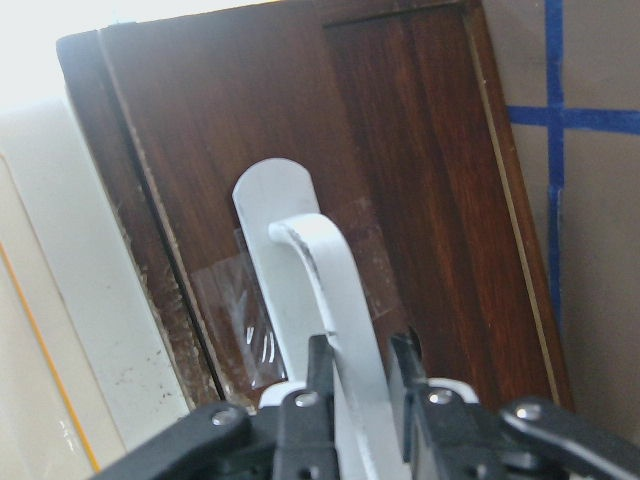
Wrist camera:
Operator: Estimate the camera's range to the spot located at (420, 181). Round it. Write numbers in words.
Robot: Twenty-four centimetres
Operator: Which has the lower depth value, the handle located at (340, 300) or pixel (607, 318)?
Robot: The handle located at (340, 300)
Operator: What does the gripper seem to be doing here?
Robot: It seems to be grasping a handle, probably to open or close something.
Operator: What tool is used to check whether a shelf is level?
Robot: A spirit level.
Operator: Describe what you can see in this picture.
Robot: A dark gripper is around a white handle fixed to a dark brown wooden panel with clear tape on it, with a pale surface on the left and blue tape lines on a brownish surface on the right.
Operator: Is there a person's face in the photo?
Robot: No, there is no face in the photo.
